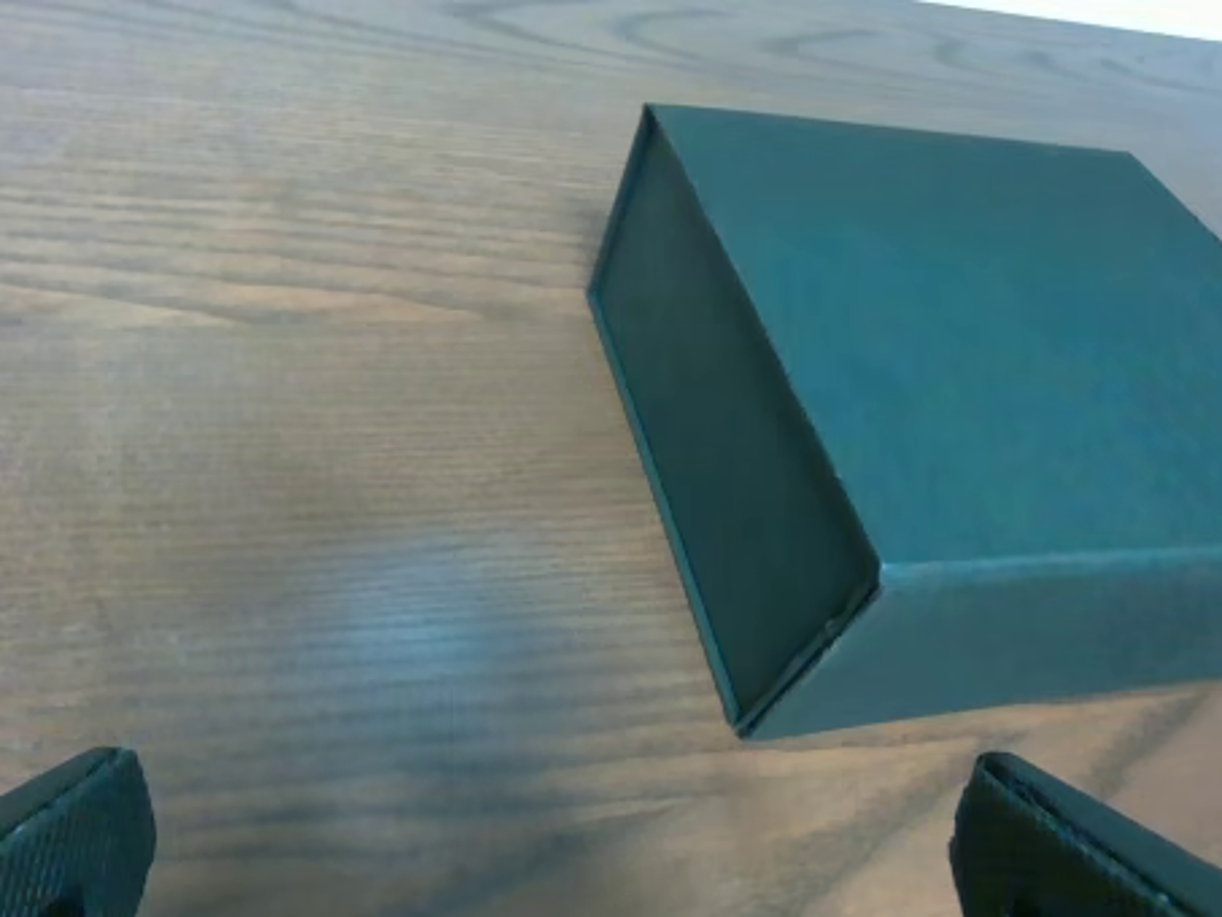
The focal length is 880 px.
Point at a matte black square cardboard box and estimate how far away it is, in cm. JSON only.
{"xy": [1021, 457], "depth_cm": 20.9}
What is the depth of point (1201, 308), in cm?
27.1
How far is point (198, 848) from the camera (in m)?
0.193
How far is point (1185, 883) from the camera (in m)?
0.065
